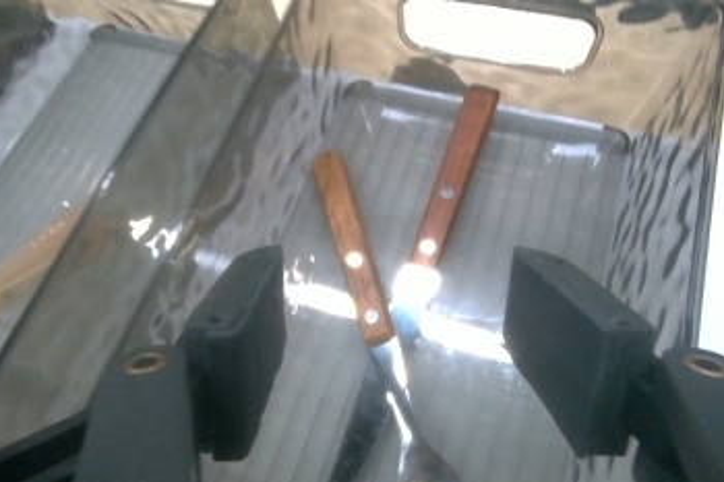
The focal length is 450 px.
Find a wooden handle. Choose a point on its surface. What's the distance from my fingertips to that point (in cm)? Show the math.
Where the fingertips would meet: pixel (390, 274), depth: about 11.2 cm
Wooden handle: pixel (329, 166), depth: about 22.0 cm
Forward = object depth - fingertip depth = 22.0 - 11.2 = 10.8 cm
Right of the fingertips: about -2.1 cm
Down from the fingertips: about -4.6 cm
Total distance = sqrt(forward^2 + right^2 + down^2) = sqrt(10.8^2 + (-2.1)^2 + (-4.6)^2) = 11.9 cm
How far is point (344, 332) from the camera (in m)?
0.20
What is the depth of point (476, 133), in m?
0.22
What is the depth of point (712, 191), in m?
0.13
